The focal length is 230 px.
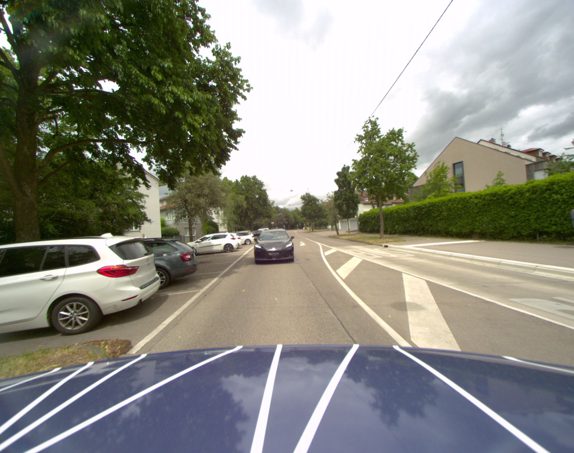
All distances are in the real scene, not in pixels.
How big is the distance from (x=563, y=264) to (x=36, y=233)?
16.4 m

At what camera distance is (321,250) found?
1520cm

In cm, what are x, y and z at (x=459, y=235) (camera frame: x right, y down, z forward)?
(1159, 59, 1554)

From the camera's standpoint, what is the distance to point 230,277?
8.02 meters

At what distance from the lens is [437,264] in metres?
8.75

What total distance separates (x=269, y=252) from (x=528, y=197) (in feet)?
41.0

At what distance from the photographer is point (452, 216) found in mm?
15975

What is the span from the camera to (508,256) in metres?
8.80

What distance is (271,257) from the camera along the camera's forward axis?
958 centimetres

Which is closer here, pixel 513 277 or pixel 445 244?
pixel 513 277

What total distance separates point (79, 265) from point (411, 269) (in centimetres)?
907

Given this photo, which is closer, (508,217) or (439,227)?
(508,217)

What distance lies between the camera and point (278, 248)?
10.4m

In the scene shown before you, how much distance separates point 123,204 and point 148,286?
55.0 feet

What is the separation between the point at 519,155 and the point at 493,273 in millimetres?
36178

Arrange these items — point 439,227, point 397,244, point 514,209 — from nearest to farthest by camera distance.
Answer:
point 514,209 < point 397,244 < point 439,227

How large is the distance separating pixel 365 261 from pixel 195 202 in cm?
1516

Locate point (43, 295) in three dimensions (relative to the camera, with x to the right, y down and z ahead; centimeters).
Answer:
(-383, 108, 341)

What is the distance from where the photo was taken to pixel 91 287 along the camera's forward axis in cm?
358

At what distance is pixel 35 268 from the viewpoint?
11.5 ft

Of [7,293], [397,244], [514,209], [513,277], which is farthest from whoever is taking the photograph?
[397,244]

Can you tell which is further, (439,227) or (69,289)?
(439,227)

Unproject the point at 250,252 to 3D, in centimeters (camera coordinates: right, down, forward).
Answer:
(-259, 187, 1589)
